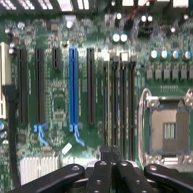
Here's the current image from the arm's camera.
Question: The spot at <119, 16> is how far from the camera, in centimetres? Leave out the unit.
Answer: 19.3

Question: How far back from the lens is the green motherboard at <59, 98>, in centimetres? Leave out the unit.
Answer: 20.6

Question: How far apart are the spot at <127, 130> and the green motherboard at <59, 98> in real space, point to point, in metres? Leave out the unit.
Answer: 0.091

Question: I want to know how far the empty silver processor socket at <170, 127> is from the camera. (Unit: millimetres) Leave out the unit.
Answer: 202

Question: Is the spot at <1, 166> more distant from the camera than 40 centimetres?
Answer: No

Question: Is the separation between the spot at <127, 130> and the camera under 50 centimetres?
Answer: Yes

